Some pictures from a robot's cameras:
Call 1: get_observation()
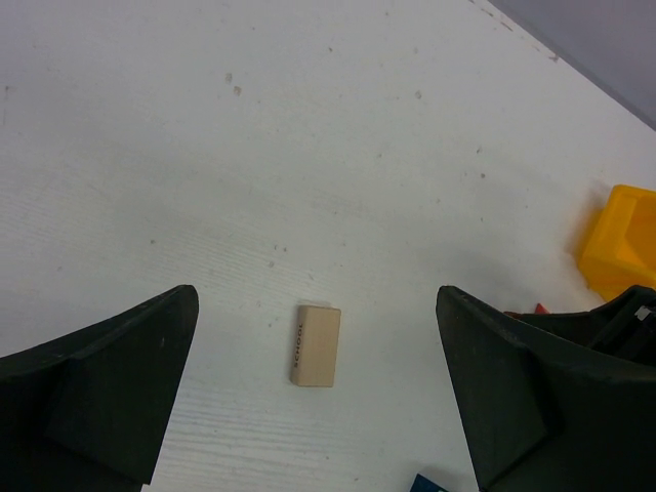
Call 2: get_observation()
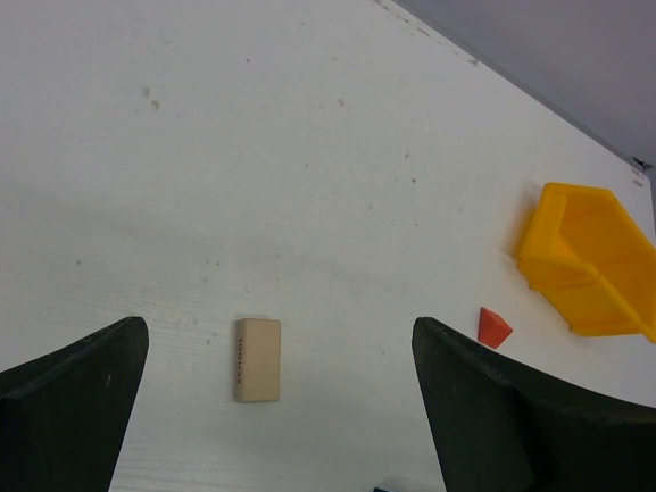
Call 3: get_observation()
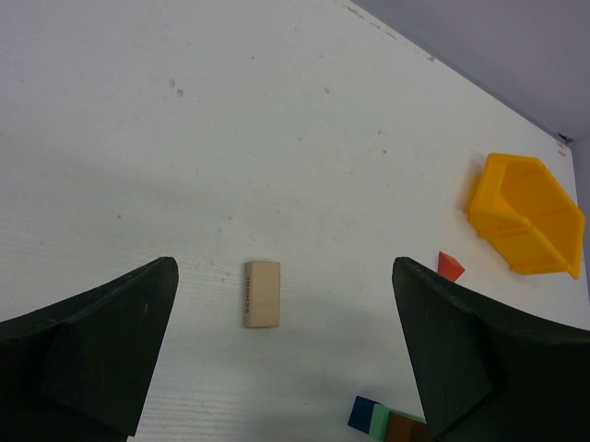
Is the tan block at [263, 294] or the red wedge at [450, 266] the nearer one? The tan block
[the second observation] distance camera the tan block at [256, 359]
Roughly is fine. About 0.32 m
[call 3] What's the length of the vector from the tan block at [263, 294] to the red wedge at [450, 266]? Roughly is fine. About 0.27 m
